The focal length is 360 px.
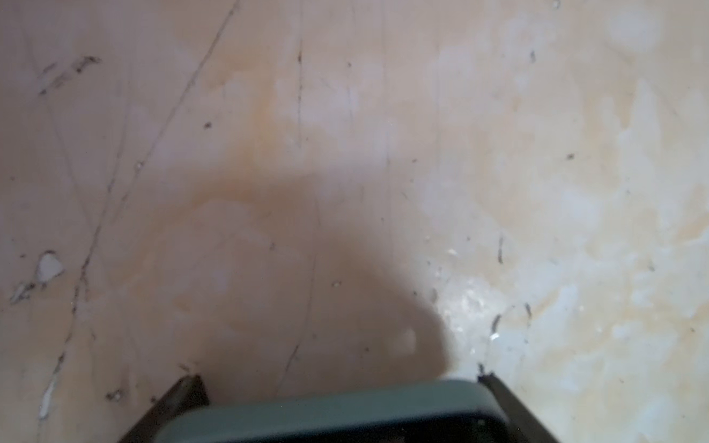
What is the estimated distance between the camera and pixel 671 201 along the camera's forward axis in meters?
0.12

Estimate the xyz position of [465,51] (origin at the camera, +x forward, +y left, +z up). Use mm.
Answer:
(99, -30, 44)

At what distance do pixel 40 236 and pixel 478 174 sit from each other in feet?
0.38

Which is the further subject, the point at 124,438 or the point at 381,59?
the point at 381,59

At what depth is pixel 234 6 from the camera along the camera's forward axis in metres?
0.09

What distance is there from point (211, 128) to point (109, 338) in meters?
0.06

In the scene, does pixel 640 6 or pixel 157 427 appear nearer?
pixel 157 427

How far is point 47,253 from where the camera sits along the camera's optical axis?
3.41 inches

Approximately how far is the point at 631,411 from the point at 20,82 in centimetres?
19.8

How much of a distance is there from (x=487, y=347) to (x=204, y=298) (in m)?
0.08

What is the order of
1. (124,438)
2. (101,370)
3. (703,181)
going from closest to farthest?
(124,438)
(101,370)
(703,181)

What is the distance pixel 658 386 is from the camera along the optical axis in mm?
129

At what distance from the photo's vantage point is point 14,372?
0.09m

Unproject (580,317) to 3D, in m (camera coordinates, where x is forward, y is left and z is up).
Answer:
(0.119, -0.070, -0.027)

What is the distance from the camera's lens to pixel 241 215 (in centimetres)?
9.4

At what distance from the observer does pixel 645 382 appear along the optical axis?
0.13m

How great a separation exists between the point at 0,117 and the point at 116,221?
34mm

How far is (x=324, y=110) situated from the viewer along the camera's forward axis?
0.09 meters

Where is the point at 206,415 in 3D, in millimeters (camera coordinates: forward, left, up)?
(76, 31, -37)

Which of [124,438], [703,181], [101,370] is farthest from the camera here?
[703,181]

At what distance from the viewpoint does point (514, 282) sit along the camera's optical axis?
113 millimetres

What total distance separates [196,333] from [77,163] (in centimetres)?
5.0

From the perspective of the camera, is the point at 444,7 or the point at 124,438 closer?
the point at 124,438
